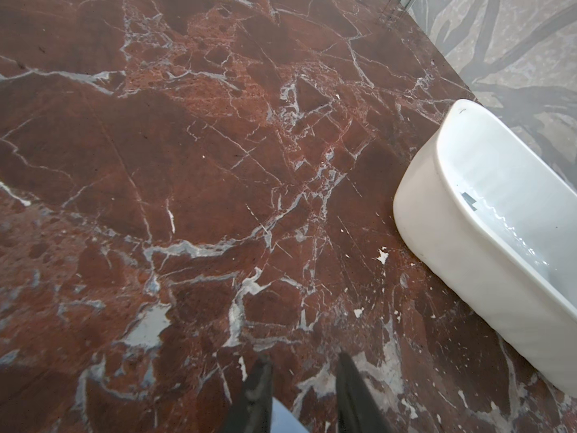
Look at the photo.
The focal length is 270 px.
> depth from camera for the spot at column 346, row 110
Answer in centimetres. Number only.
27.7
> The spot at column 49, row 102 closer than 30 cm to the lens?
yes
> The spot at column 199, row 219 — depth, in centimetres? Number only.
16.3
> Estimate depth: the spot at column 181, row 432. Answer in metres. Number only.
0.118
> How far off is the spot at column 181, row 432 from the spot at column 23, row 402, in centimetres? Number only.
5.7
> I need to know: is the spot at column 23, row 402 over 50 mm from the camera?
yes
